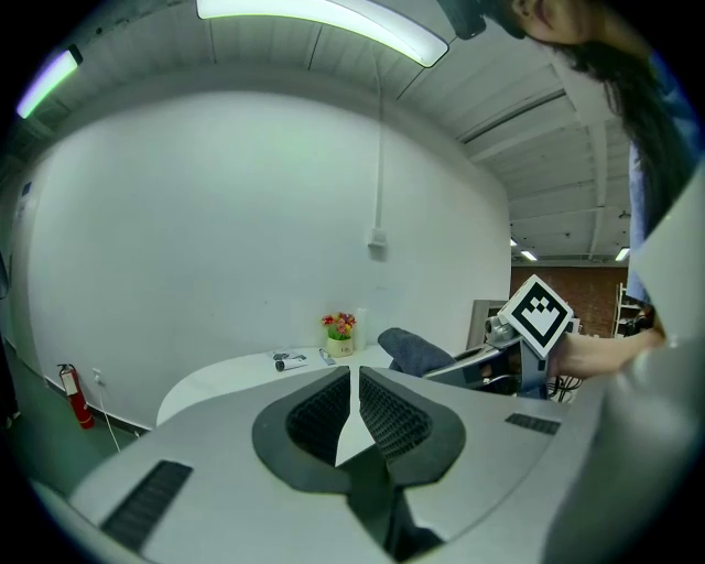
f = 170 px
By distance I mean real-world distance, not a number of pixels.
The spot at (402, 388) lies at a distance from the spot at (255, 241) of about 79 centimeters.
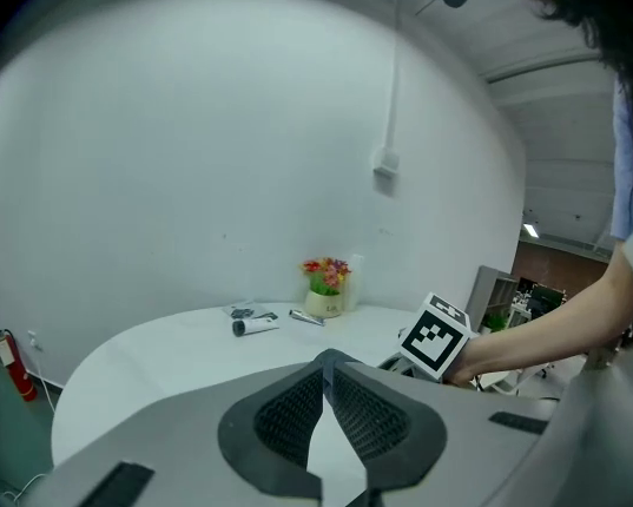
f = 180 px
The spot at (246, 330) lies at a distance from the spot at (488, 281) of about 145 centimeters.
